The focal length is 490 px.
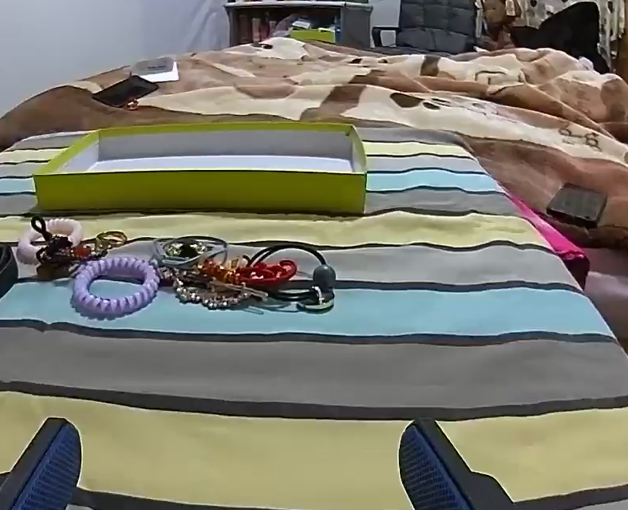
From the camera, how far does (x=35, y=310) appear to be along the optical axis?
24.9 centimetres

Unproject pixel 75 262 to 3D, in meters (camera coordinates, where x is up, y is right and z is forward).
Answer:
(-0.003, -0.152, 0.289)

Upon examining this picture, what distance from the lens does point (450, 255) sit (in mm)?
327

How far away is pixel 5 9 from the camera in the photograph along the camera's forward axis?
4.491ft

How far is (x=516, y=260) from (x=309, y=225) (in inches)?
5.93

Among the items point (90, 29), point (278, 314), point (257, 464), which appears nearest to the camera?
point (257, 464)

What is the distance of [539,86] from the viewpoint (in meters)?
1.191

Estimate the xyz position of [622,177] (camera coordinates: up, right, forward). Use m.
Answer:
(0.141, 0.531, 0.715)

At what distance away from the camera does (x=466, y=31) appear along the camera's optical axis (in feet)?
7.710

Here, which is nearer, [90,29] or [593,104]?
[593,104]

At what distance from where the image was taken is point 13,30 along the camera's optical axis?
1.437 metres

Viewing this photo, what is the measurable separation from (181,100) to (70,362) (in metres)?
0.893

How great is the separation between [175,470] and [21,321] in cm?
14.2

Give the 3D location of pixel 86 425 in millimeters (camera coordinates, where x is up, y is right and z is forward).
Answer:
(-71, -94, 181)

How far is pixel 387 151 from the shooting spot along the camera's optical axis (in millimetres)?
530

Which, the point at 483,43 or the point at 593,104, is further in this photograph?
the point at 483,43

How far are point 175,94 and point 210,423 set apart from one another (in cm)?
101.4

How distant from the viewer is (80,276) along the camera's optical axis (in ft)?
0.875

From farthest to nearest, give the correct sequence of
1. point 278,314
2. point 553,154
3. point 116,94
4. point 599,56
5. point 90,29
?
1. point 599,56
2. point 90,29
3. point 116,94
4. point 553,154
5. point 278,314

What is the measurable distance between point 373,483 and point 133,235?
24.7 cm

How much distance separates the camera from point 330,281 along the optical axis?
0.280 metres

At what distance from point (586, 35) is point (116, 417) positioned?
9.012ft

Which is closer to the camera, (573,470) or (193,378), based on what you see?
(573,470)
